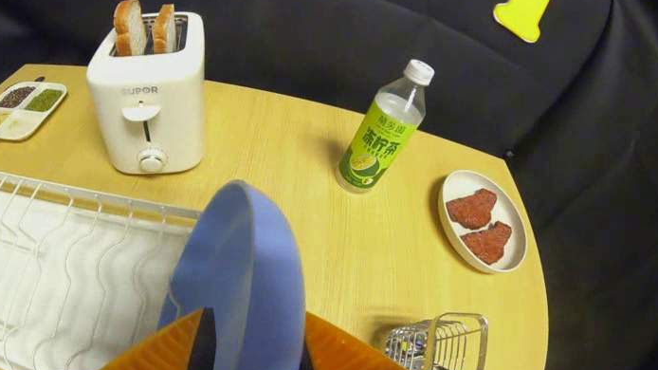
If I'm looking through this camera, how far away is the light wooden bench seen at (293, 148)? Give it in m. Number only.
0.437
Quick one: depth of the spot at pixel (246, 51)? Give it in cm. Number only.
49.3
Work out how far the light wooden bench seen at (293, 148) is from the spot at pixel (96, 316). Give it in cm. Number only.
34.7
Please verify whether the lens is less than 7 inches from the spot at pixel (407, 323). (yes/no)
no
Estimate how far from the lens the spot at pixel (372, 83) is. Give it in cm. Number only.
58.3
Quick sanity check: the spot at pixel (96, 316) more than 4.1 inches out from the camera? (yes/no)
yes
